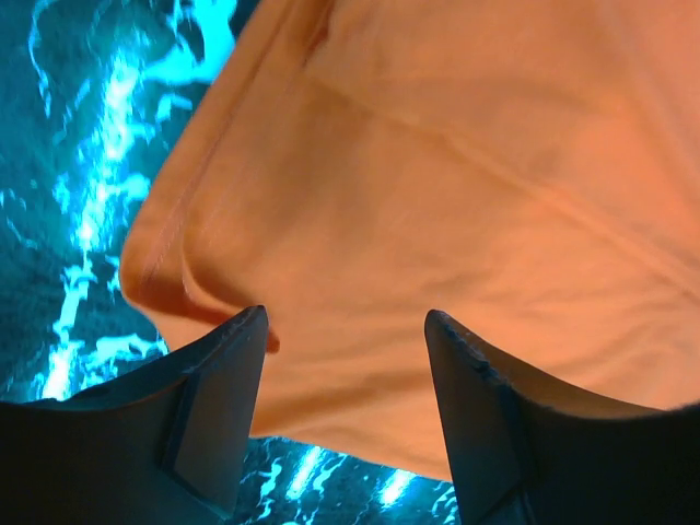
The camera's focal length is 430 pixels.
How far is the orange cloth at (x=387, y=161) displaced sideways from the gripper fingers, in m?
Estimate: 0.017 meters to the right.
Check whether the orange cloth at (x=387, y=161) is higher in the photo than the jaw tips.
Yes.
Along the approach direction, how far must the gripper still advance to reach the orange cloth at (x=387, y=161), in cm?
That'd be 6.9 centimeters.
